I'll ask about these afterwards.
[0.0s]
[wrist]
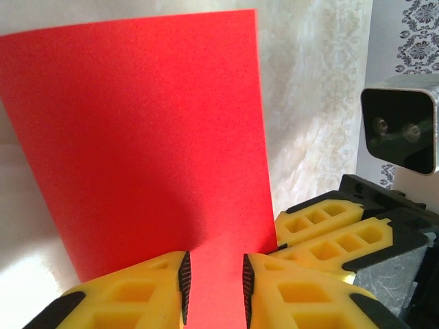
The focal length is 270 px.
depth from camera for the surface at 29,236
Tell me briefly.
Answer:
Approximately 9.1cm.
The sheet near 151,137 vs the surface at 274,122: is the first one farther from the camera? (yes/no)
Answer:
No.
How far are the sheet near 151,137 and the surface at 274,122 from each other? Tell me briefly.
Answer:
They're about 15.6cm apart.
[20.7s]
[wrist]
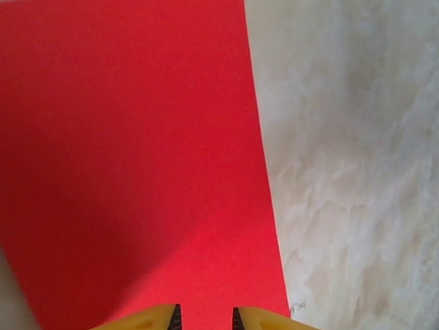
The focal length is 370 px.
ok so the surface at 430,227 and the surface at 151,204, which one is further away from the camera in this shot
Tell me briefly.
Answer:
The surface at 430,227 is the farther one.
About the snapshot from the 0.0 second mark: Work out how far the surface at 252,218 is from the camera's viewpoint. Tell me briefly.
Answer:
Maybe 10.9cm.
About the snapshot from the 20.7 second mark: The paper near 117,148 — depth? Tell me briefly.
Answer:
10.0cm.
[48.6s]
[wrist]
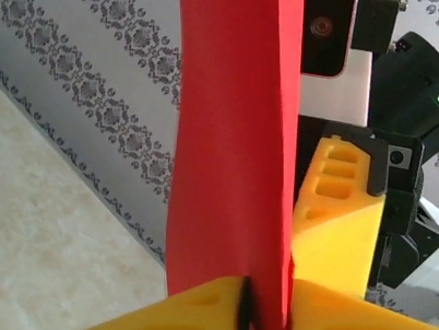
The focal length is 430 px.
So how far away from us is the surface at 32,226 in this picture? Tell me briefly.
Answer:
57.0cm, roughly.
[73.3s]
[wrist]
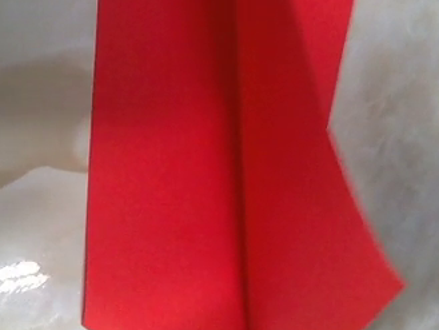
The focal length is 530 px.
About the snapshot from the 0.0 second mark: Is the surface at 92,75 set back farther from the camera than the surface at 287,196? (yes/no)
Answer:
No.
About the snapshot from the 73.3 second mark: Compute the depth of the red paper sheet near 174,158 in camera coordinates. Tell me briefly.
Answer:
Its depth is about 14.2cm.
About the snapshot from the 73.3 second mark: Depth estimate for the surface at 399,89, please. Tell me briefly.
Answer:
23.1cm or so.
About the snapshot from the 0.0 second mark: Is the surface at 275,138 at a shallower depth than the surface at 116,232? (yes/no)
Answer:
No.
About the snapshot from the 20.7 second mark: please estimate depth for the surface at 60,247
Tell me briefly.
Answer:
Around 9.1cm.
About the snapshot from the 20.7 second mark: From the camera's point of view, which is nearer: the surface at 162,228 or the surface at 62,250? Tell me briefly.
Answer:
The surface at 62,250 is nearer.
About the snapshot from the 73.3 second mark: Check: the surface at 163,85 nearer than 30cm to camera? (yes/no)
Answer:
Yes.
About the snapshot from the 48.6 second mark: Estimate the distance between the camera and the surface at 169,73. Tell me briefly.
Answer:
It's roughly 72.2cm from the lens.
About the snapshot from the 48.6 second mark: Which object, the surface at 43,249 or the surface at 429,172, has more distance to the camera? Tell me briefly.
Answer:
The surface at 429,172 is further.
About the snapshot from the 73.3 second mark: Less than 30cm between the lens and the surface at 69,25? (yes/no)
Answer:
Yes.
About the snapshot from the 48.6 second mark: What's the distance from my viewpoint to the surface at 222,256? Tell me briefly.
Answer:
It's 10.8cm away.
